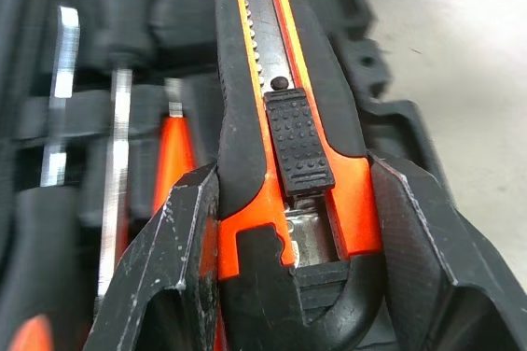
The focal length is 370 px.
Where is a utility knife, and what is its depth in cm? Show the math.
Pixel: (287, 142)
Edges: (220, 151), (366, 148)
Size in the image = √((366 − 220)² + (151 − 148)²) = 146 px
Actual size ≈ 3.5 cm
Distance from the camera = focal length × actual size ÷ size in the image = 370 × 3.5 ÷ 146 = 8.9 cm
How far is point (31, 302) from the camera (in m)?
0.095
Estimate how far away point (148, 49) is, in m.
0.143
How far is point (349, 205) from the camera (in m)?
0.082
